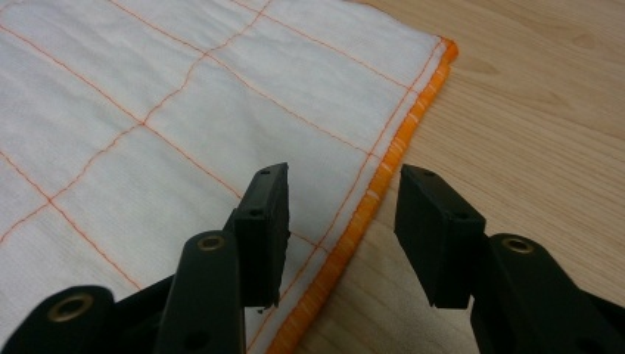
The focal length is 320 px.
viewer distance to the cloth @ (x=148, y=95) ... 14.4 cm
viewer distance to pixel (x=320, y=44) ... 16.8 cm
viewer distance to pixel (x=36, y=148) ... 12.6 cm
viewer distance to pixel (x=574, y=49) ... 18.3 cm
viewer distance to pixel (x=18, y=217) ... 11.4 cm
